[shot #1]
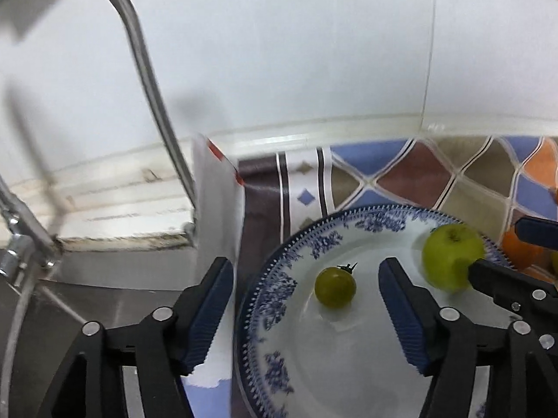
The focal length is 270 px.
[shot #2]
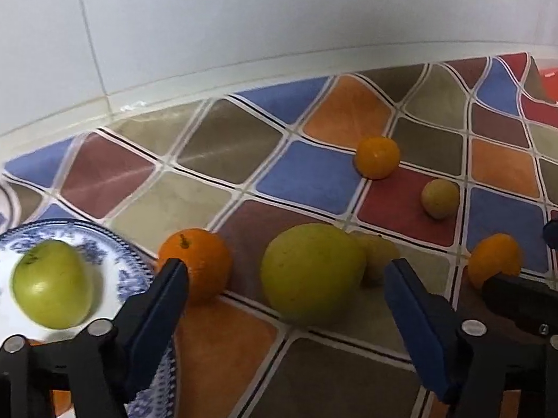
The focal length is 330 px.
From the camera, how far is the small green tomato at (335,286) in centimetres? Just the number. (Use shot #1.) 16.7
